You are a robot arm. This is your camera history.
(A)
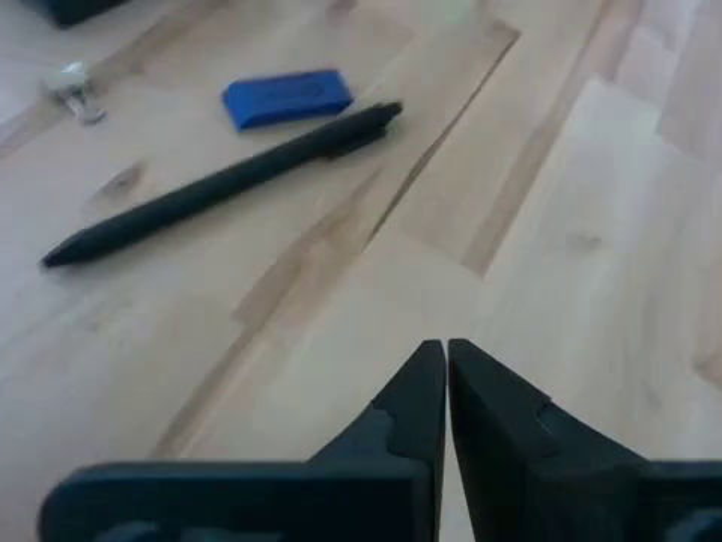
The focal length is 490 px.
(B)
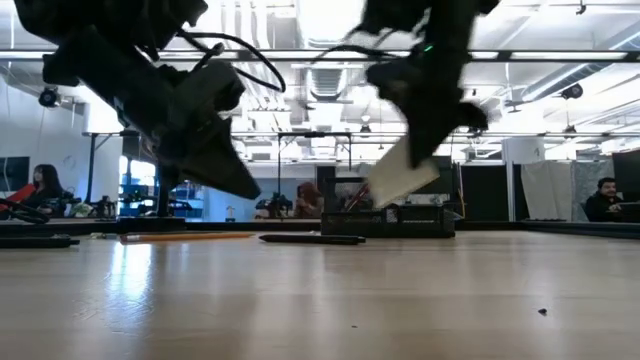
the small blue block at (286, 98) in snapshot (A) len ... 50 mm
